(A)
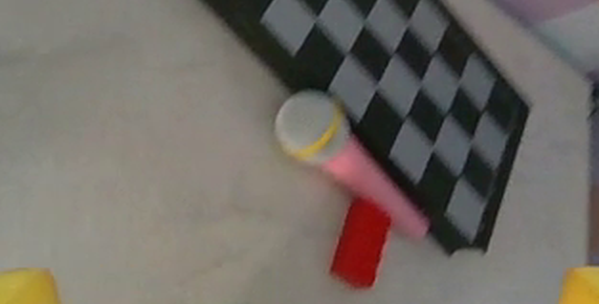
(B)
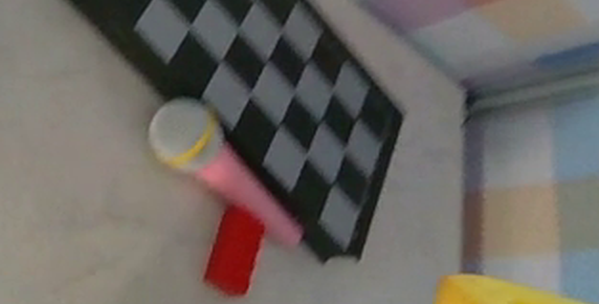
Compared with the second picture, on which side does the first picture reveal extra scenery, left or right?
Left.
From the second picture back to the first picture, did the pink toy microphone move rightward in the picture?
Yes.
